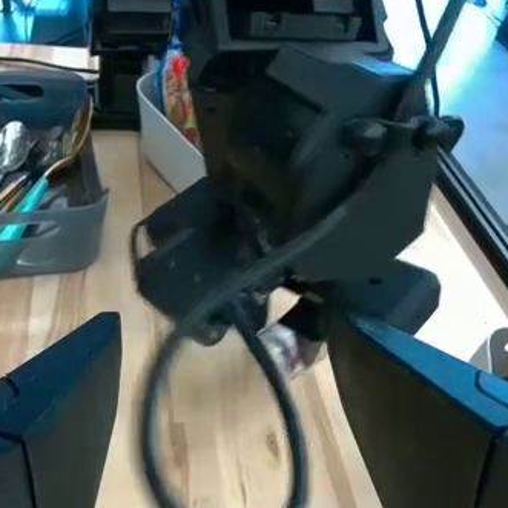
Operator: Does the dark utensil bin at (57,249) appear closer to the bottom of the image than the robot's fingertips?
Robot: no
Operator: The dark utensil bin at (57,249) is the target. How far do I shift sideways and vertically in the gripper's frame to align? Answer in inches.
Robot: left 4.5 / down 3.2
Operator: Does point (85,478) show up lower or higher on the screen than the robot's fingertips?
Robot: lower
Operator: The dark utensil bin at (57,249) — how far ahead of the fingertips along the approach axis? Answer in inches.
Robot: 10.8
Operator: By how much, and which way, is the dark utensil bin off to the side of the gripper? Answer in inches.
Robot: left 4.5
